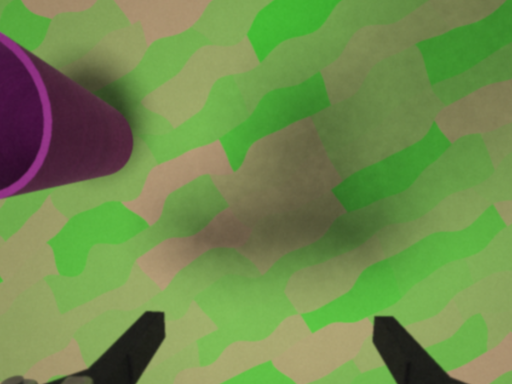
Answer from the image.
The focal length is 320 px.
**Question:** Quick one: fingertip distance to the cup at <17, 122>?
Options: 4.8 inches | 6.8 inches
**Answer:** 6.8 inches

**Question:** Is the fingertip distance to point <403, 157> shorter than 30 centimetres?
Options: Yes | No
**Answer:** Yes

